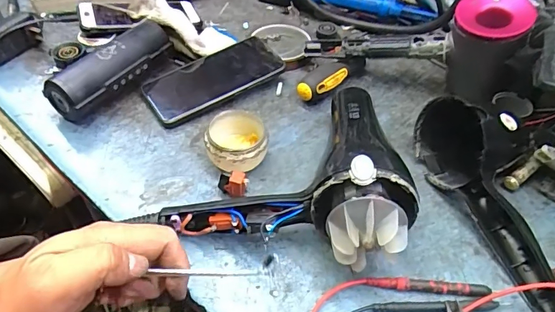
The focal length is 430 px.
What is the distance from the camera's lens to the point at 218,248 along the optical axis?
0.382 m

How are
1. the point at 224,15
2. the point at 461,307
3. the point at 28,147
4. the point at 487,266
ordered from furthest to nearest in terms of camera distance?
the point at 224,15
the point at 28,147
the point at 487,266
the point at 461,307

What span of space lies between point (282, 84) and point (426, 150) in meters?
0.191

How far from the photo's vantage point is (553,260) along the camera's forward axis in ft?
1.248

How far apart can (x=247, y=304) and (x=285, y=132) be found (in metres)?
0.205

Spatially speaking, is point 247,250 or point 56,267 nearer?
point 56,267

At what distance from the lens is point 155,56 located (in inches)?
20.92

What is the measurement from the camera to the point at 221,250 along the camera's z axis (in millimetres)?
382

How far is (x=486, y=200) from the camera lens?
0.401 m

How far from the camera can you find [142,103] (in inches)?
20.18

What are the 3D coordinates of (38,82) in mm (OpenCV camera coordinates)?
(-293, -90, 532)

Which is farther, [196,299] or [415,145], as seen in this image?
[415,145]

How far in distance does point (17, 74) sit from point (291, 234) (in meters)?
0.410

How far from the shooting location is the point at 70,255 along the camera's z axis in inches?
10.70

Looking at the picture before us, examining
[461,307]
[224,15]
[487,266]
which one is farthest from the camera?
[224,15]

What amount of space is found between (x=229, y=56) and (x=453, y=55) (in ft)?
0.867

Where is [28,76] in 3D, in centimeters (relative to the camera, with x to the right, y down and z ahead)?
(-30.9, -9.9, 54.0)

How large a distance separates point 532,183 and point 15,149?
568 millimetres

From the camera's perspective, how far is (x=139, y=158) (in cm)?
45.8

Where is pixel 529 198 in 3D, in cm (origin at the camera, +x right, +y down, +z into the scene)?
(25.0, 4.2, 43.1)

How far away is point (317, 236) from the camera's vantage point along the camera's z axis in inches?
15.51

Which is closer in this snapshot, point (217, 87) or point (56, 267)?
point (56, 267)

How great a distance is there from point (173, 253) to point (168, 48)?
311 mm
